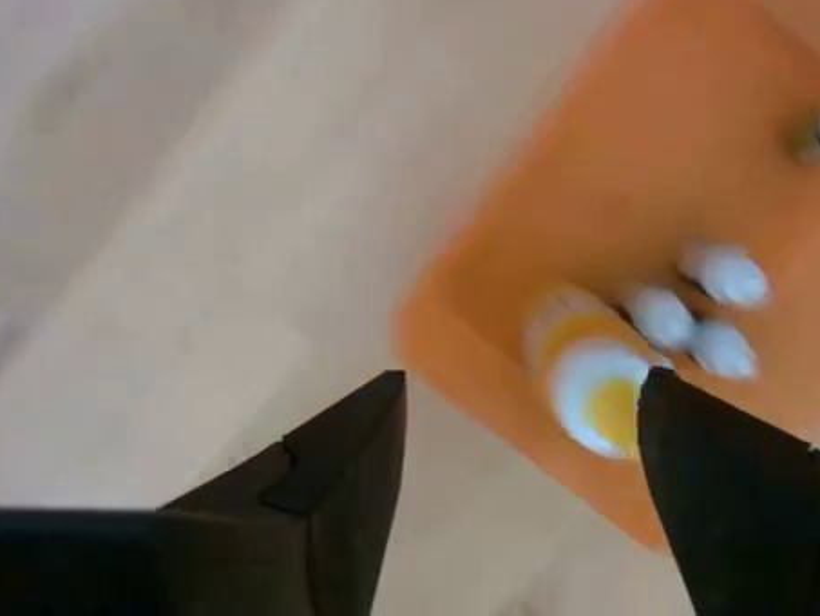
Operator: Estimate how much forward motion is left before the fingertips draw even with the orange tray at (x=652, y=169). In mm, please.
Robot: 136 millimetres
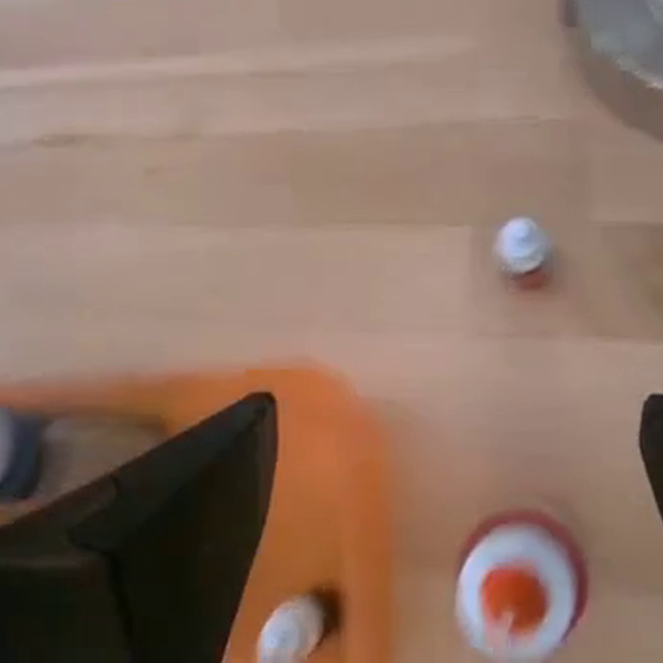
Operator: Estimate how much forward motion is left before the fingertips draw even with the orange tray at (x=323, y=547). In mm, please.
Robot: 112 millimetres
